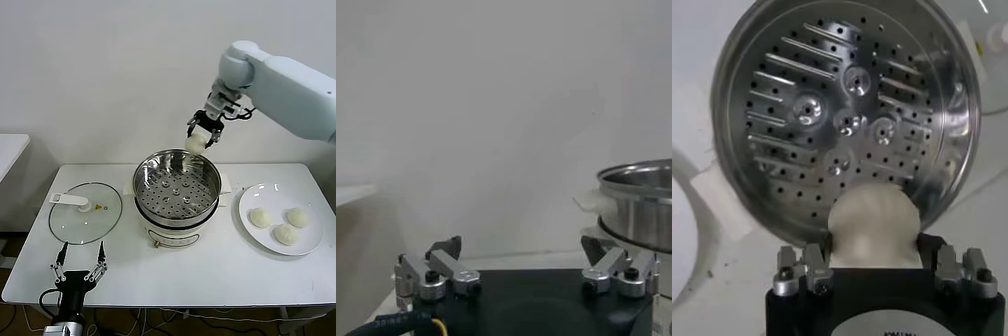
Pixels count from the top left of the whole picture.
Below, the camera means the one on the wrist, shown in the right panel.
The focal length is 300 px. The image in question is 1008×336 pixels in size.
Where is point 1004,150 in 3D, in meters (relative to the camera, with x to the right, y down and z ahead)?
(0.353, -0.038, 0.615)

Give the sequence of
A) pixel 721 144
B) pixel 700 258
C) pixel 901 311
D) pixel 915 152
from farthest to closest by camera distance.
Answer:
pixel 700 258 → pixel 915 152 → pixel 721 144 → pixel 901 311

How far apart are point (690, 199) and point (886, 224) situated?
1.264 ft

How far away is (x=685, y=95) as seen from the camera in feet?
1.535

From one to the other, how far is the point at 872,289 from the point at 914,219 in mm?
91

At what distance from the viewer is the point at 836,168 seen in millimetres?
390

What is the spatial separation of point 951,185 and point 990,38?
0.343m

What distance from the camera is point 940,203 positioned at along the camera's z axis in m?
0.347

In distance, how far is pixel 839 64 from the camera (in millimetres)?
368

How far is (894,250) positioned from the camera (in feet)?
0.689

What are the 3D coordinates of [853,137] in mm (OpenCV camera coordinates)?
(18, -39, 387)

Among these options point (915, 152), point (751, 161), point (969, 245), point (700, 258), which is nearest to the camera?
point (751, 161)

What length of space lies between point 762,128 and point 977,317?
300 mm

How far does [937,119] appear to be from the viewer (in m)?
0.406

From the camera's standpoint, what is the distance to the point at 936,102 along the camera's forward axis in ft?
1.318

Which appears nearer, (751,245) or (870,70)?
(870,70)

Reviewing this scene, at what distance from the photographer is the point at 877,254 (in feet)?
0.686

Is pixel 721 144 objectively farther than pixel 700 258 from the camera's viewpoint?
No

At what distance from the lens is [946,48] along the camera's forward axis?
34.9cm

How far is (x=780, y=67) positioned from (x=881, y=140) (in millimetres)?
154

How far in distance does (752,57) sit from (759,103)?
50 mm

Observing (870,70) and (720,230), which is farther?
(720,230)

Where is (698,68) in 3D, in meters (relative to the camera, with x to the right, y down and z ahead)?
(-0.214, -0.150, 0.466)
